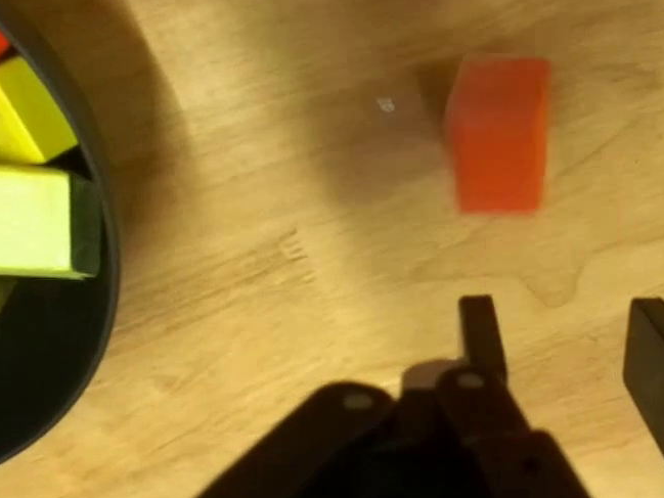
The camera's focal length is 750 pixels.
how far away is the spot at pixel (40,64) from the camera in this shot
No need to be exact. About 202 mm
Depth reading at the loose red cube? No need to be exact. About 211 mm
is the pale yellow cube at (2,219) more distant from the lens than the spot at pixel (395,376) No
